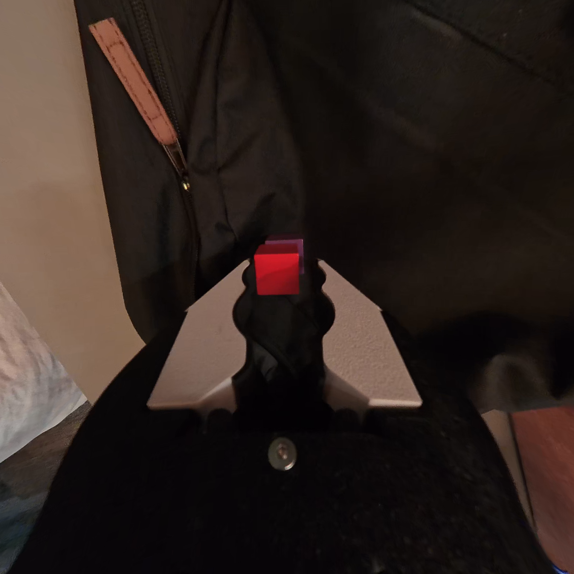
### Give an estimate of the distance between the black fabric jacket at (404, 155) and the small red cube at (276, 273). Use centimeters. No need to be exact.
9cm

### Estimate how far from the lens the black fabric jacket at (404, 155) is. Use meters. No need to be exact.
0.12m

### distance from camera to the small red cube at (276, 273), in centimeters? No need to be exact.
14cm

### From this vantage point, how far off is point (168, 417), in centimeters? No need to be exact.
6cm

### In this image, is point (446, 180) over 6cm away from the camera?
yes

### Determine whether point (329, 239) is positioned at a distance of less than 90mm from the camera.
no

